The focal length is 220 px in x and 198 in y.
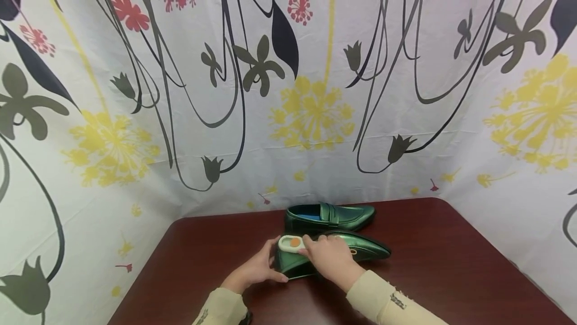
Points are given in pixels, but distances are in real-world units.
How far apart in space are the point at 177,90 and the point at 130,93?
119 millimetres

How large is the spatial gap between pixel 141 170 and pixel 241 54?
1.505ft

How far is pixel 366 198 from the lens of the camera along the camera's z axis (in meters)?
0.774

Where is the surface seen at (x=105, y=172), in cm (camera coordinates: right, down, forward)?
(-45.6, 3.1, 55.2)

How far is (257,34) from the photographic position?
1.651ft

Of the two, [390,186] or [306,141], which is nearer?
[306,141]

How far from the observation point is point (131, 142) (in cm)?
61.0

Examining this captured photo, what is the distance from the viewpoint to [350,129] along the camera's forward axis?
2.055 feet

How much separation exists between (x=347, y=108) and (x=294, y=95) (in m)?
0.148

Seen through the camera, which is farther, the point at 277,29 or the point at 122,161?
the point at 122,161

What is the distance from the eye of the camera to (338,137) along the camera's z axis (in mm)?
643

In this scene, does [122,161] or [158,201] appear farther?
[158,201]

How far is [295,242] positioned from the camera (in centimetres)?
53.0

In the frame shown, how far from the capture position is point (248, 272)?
1.571 ft

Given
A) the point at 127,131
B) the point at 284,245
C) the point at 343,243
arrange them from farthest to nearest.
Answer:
1. the point at 127,131
2. the point at 284,245
3. the point at 343,243

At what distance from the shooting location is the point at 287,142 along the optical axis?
0.650m

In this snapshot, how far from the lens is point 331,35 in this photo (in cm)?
49.6

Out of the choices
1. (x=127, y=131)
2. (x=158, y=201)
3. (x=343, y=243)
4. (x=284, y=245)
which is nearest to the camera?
(x=343, y=243)

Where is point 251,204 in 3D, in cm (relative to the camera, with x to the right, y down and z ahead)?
(-11.8, 17.1, 78.0)

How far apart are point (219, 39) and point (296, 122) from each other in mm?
289

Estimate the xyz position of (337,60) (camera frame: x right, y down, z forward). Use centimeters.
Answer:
(13.0, -27.3, 52.5)

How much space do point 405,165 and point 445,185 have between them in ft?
0.525

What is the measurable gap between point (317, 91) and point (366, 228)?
1.625 feet
